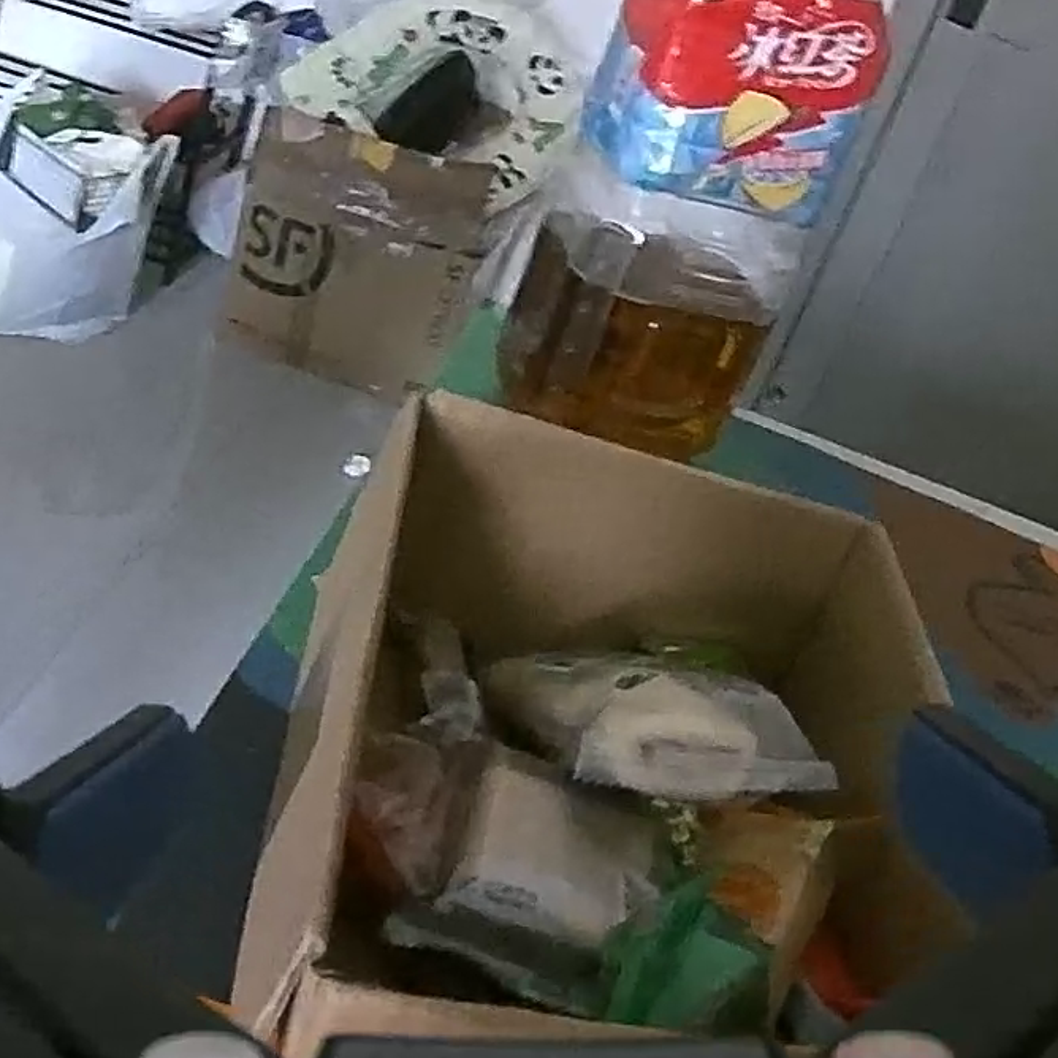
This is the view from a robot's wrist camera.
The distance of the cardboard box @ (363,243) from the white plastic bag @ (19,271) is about 1.8 feet.
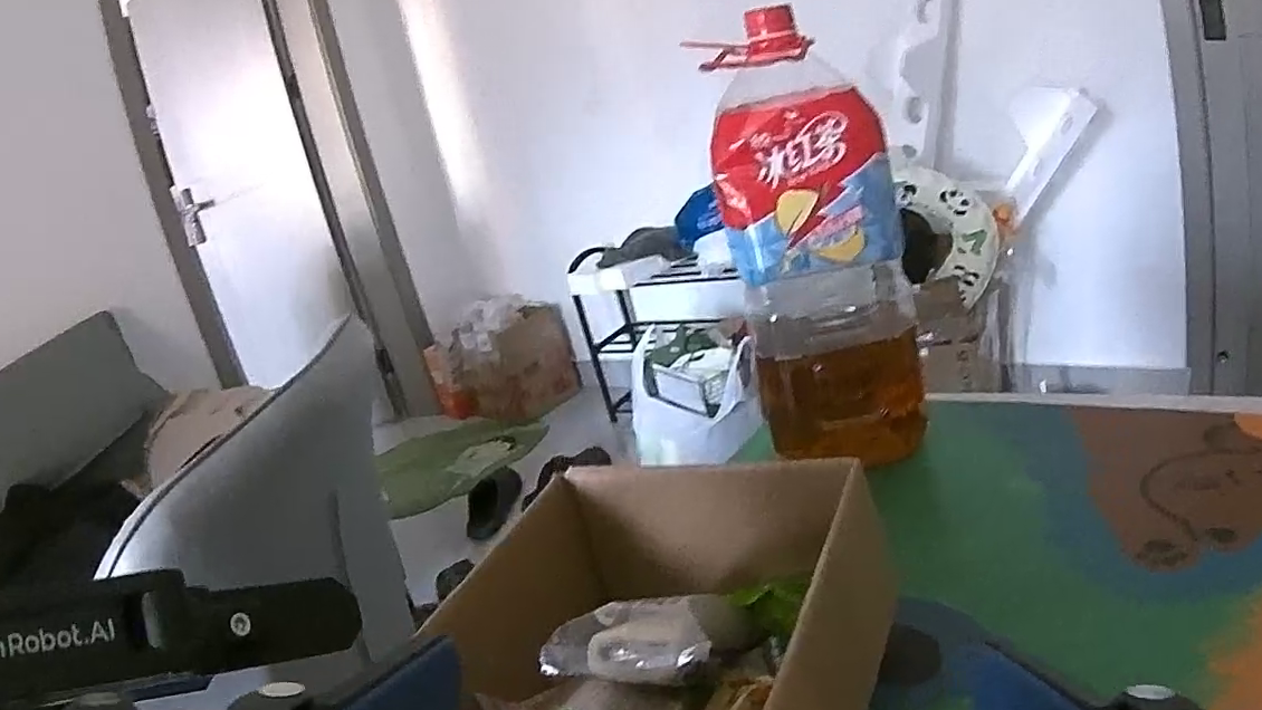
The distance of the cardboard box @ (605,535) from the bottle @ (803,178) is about 0.7 feet.
